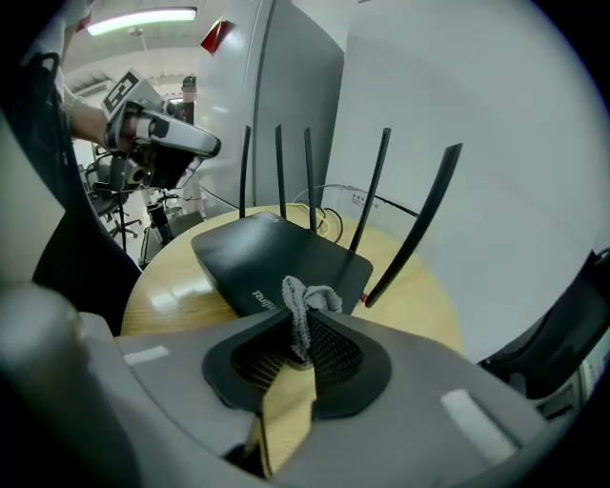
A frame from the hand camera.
The camera is separated from the spot at column 243, row 178 by 250 millimetres.
The spot at column 196, row 311 has a depth from the camera of 148 millimetres.
The z-distance from the camera to the spot at column 343, row 182 is 489 millimetres.
